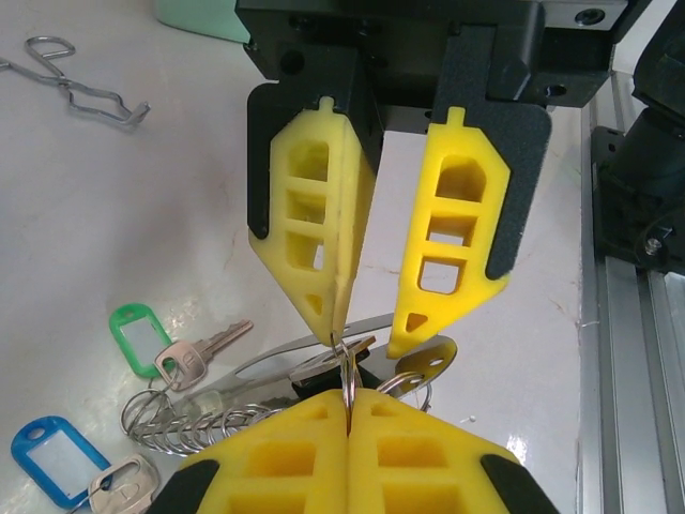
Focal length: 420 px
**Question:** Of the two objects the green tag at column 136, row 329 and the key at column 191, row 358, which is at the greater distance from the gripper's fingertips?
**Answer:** the green tag

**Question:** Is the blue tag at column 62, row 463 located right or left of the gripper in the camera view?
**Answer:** left

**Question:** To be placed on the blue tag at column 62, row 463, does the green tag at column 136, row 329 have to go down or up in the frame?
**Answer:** down

